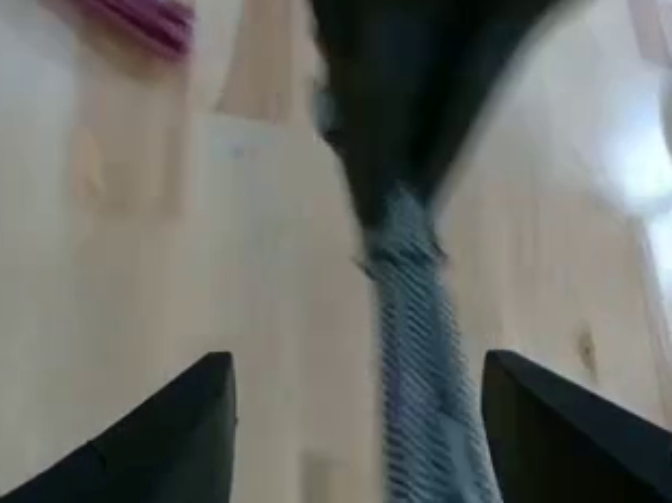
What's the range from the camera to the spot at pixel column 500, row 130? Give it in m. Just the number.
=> 0.33
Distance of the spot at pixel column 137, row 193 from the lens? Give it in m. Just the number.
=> 0.25
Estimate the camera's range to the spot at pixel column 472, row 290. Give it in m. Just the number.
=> 0.29
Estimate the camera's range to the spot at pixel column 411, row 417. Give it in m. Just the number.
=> 0.14
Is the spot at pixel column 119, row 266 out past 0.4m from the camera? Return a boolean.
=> false
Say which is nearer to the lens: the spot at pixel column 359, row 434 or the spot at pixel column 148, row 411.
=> spot at pixel column 148, row 411
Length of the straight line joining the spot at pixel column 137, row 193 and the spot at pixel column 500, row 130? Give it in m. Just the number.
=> 0.17
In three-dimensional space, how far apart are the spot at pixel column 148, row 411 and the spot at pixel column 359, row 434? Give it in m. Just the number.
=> 0.17
